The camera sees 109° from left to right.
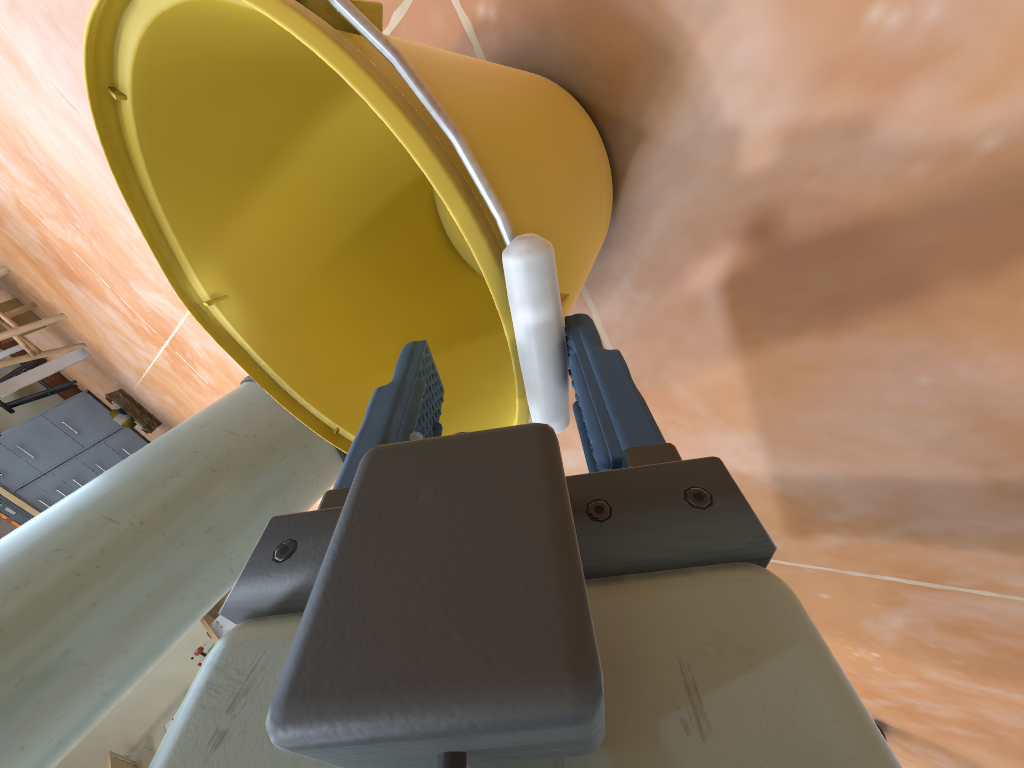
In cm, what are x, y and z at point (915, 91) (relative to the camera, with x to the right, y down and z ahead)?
(24.7, -17.9, 22.3)

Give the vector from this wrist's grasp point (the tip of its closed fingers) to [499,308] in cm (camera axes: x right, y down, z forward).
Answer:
(0.0, -1.5, -2.4)

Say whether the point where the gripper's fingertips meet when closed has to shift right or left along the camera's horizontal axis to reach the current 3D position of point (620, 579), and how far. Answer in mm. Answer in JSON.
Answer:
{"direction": "right", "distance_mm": 22}

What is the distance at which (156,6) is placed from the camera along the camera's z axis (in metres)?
0.138

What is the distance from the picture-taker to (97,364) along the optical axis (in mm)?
2235

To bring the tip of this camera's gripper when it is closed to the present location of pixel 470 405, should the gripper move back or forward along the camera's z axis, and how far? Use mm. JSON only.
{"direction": "forward", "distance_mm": 160}

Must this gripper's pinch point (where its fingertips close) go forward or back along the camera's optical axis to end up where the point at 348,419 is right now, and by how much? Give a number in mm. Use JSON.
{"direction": "forward", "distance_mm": 164}

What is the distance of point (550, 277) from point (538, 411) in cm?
6.0

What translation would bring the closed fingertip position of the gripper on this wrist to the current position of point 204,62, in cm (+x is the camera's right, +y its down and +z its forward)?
(-14.7, -14.6, 2.2)

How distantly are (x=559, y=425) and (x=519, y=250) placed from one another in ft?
0.260

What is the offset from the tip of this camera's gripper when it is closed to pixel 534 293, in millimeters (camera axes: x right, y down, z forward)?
(13, -19, -33)

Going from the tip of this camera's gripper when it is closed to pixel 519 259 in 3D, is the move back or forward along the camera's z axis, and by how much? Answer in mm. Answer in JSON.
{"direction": "back", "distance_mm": 39}

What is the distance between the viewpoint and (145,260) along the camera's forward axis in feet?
3.034

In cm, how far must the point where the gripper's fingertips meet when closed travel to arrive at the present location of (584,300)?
28.5

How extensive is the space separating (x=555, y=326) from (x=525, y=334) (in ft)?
0.037

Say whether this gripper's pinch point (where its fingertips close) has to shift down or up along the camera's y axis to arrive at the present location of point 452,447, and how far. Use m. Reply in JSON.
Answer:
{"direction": "down", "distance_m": 0.022}

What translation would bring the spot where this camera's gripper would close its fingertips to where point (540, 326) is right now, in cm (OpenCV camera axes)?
(1.5, -0.8, -2.6)

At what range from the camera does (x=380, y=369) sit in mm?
354

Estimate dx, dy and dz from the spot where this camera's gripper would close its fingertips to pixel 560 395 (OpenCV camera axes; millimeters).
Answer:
(25, 17, -4)

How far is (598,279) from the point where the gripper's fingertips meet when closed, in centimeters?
27.4
